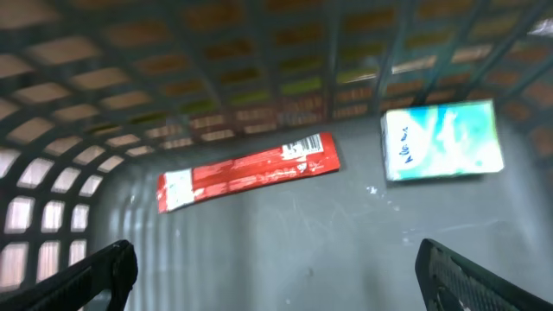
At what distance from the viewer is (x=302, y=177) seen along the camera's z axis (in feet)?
0.773

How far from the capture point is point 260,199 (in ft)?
0.783

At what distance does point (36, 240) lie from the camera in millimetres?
199

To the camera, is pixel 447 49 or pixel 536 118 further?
pixel 536 118

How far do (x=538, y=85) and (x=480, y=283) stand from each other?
18.4 centimetres

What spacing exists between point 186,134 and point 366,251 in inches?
6.60

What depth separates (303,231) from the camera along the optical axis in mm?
227

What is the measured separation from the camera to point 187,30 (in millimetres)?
123

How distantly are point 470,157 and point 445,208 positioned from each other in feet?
0.144

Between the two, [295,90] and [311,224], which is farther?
[311,224]

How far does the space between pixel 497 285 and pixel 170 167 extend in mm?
237

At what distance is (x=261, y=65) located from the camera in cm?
15.3

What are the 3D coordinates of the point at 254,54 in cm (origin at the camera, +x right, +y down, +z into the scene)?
(-1.2, -5.3, 14.5)

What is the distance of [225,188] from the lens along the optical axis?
9.36 inches

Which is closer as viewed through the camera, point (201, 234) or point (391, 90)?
point (391, 90)

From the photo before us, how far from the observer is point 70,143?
0.199m

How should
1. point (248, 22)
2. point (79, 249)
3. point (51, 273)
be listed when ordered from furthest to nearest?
point (79, 249)
point (51, 273)
point (248, 22)

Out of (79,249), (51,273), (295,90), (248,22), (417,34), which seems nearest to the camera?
(248,22)

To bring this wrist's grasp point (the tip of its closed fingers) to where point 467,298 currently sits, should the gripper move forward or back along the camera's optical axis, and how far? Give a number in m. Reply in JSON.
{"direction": "back", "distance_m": 0.024}

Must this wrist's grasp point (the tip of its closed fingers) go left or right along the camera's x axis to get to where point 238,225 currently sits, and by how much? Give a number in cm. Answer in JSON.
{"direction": "left", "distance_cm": 3.2}

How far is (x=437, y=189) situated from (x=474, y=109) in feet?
0.216

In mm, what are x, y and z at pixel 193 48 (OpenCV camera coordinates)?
(-40, -52, 134)

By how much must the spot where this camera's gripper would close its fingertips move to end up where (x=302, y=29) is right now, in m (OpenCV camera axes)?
(0.013, -0.094, 0.037)

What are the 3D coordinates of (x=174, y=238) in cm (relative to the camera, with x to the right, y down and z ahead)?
(-8.9, 7.1, 24.1)

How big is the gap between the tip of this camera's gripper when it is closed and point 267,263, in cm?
13.9

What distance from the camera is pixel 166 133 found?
21.5 centimetres

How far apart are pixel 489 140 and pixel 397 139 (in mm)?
63
